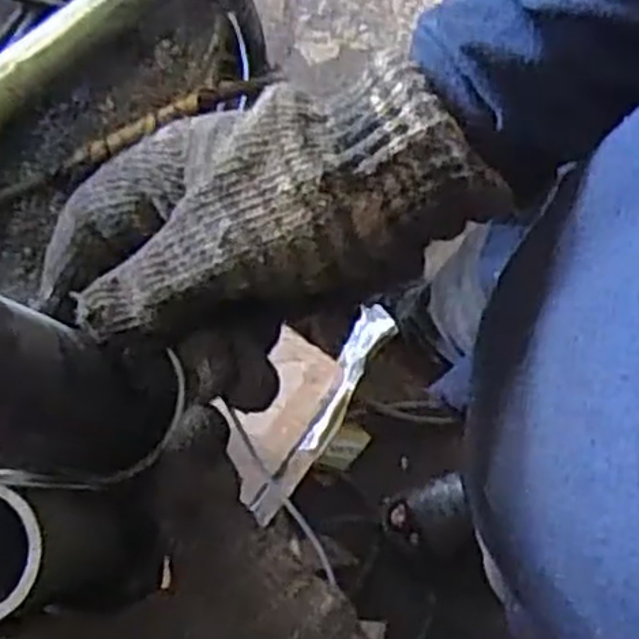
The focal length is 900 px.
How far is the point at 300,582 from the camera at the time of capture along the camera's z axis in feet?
0.993

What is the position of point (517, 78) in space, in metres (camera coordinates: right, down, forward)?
(0.064, -0.078, 0.284)

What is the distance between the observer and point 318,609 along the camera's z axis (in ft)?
0.983

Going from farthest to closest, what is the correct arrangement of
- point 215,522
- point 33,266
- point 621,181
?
1. point 33,266
2. point 215,522
3. point 621,181

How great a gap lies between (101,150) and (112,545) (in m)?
0.161

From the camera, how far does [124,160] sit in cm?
32.3

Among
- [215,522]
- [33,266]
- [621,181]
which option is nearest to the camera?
[621,181]

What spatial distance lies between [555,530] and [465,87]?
14.4 centimetres

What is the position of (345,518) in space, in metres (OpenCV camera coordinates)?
(0.036, 0.267, 1.217)

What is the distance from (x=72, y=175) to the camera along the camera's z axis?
1.247ft

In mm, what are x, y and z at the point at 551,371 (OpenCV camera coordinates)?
(75, 17, 287)

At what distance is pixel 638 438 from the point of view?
24.9cm

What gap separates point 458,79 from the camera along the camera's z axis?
0.289 m

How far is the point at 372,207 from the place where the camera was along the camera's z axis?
0.295 metres

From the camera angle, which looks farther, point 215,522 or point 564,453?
point 215,522

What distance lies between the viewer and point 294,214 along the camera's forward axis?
0.289 meters

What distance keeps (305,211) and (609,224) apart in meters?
0.096

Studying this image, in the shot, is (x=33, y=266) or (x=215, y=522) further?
(x=33, y=266)

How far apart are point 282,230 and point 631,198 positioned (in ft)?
0.359

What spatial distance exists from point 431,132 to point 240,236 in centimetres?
7.0

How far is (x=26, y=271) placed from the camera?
0.388 metres

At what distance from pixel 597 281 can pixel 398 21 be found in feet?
3.818
